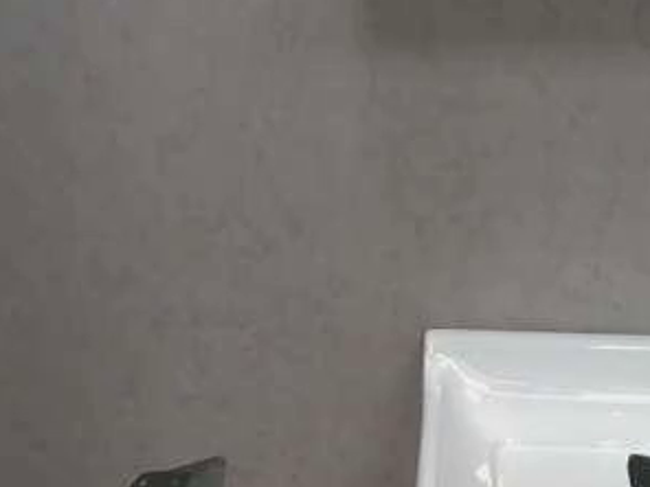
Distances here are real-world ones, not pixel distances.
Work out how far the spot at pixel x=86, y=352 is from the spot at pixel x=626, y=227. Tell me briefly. roughly 0.496 m
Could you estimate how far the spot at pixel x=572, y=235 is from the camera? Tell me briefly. Roughly 0.724 m.
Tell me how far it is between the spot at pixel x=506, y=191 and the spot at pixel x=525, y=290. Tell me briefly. Looks like 0.089 m.
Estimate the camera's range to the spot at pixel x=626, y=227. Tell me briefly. Looks like 0.717 m.
